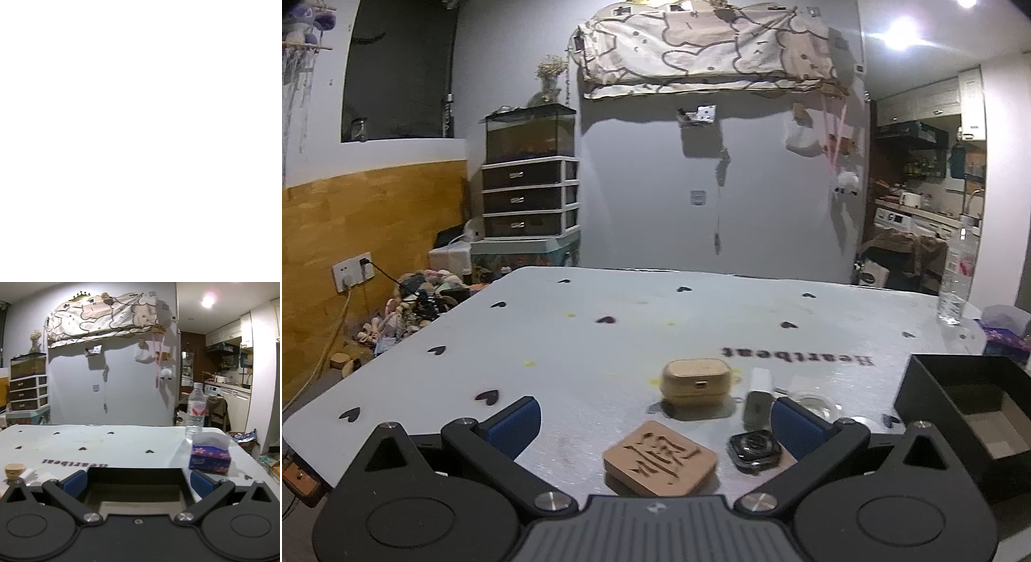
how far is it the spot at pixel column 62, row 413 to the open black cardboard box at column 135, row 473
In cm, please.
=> 125.9cm
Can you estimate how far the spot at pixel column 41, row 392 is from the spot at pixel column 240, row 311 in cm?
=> 245.2cm
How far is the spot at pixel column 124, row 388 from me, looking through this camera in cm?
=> 128.1cm
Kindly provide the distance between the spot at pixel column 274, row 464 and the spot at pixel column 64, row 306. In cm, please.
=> 250.0cm
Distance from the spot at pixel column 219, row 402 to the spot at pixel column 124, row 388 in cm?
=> 78.7cm
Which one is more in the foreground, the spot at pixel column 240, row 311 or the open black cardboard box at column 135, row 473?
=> the open black cardboard box at column 135, row 473
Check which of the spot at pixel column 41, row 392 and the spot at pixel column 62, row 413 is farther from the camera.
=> the spot at pixel column 62, row 413
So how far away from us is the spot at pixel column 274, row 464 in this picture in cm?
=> 114.8cm
